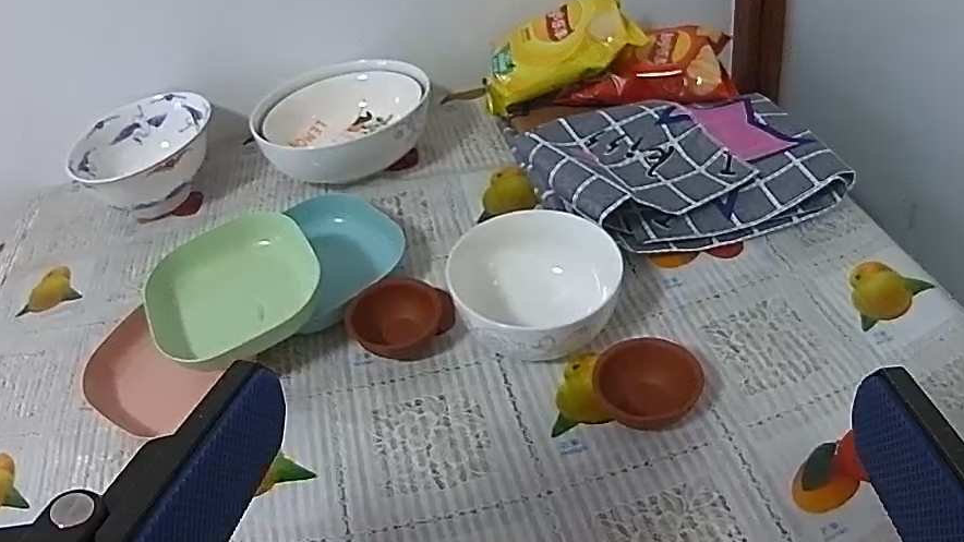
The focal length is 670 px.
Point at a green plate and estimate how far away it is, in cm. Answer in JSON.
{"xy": [231, 292], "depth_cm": 47.3}
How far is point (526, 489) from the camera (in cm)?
37.4
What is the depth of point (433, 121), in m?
0.75
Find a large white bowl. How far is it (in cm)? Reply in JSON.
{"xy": [534, 282], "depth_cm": 50.7}
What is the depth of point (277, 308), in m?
0.46
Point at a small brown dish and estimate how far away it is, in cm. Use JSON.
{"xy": [643, 381], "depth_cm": 43.0}
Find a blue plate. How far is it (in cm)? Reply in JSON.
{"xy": [359, 243], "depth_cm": 56.0}
